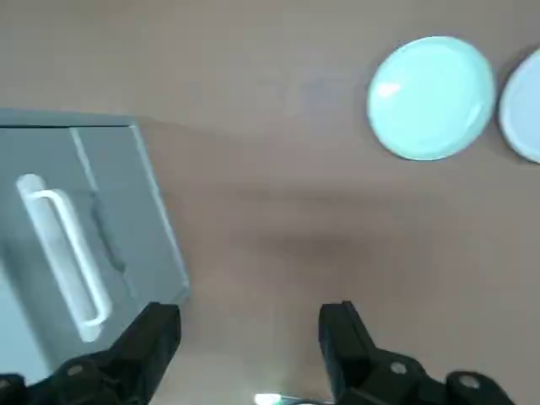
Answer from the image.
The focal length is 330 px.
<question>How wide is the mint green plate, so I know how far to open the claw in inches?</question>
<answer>~7.5 in</answer>
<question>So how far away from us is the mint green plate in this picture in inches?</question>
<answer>~20.3 in</answer>
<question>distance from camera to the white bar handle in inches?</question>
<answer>~14.0 in</answer>
